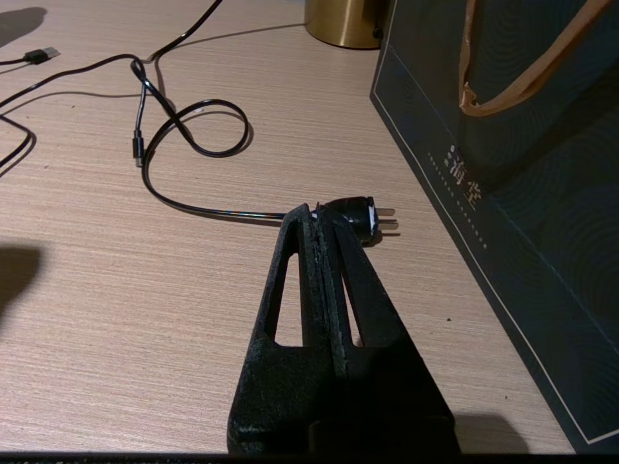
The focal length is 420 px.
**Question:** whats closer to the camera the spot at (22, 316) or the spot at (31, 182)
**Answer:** The spot at (22, 316)

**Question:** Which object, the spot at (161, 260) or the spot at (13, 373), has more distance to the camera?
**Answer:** The spot at (161, 260)

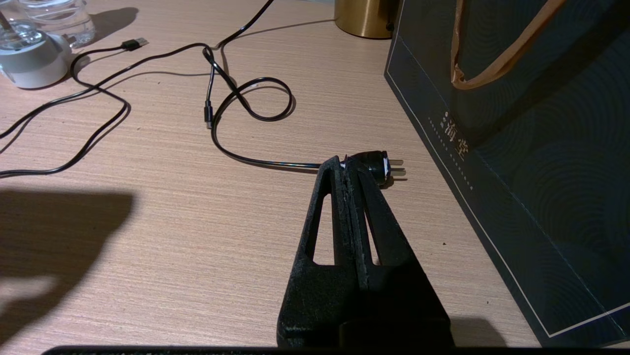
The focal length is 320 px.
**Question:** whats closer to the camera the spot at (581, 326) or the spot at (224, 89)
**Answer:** The spot at (581, 326)

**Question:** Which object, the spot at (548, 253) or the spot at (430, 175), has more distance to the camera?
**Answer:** The spot at (430, 175)

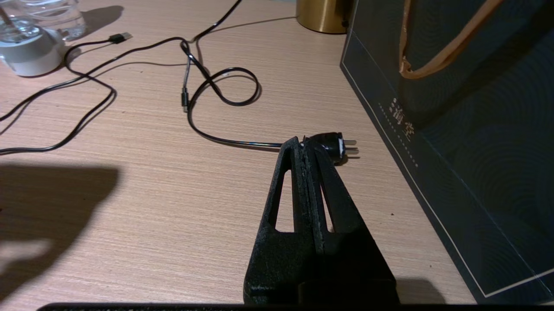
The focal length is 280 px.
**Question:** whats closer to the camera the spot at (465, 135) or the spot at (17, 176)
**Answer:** The spot at (465, 135)

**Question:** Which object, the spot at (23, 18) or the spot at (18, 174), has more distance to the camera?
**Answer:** The spot at (23, 18)

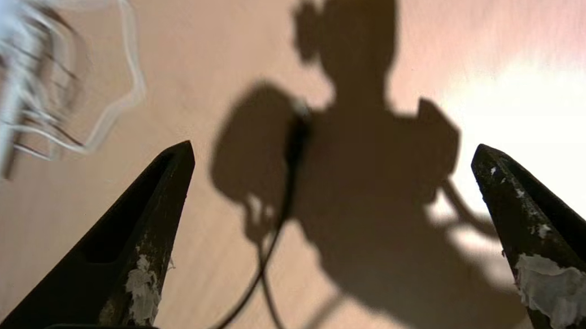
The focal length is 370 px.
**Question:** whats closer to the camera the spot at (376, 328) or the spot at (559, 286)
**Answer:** The spot at (559, 286)

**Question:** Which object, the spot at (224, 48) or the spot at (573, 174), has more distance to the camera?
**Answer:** The spot at (224, 48)

